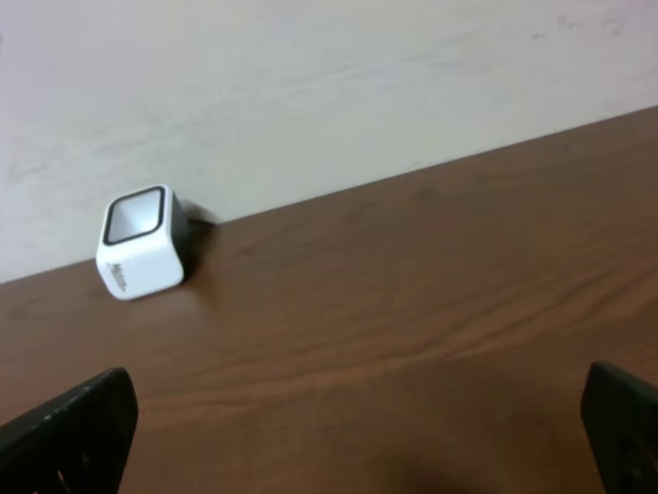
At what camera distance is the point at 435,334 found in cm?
33.4

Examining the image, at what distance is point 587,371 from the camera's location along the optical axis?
26.8 cm

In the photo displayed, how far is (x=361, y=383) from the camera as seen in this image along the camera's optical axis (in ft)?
1.039

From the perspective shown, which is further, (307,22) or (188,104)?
(188,104)

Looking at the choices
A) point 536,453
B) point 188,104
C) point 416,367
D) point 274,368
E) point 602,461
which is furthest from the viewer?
point 188,104

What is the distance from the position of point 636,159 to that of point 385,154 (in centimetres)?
28.5

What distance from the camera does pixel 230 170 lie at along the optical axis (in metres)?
0.590

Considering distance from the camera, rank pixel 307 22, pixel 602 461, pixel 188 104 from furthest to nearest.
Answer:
1. pixel 188 104
2. pixel 307 22
3. pixel 602 461

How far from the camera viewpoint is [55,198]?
607mm

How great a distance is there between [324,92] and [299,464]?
16.38 inches

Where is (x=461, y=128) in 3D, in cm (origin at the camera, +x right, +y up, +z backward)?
(17.1, 15.3, -56.3)

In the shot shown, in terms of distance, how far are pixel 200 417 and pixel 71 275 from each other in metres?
0.406

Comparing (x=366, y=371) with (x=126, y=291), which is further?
(x=126, y=291)

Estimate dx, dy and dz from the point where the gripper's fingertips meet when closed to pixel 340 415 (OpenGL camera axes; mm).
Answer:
(3, -79, -205)

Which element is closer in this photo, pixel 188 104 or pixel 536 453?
pixel 536 453

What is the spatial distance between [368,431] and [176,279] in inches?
12.02

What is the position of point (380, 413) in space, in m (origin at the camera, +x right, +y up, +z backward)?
(0.034, -0.109, -0.289)

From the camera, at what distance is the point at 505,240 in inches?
15.94

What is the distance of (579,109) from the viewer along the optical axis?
1.807 feet

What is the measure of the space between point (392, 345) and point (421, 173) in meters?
0.304

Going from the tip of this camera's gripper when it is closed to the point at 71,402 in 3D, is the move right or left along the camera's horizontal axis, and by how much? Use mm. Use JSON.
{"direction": "left", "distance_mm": 50}

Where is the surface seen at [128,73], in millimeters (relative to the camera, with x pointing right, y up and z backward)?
(-234, 203, -528)

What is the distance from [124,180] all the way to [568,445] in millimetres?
571

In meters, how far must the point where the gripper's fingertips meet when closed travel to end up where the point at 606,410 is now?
0.051

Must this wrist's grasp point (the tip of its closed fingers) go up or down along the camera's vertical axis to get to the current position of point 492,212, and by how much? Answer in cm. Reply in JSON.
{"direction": "up", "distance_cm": 7.1}

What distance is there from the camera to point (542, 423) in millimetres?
250

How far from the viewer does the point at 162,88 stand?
1.761 ft
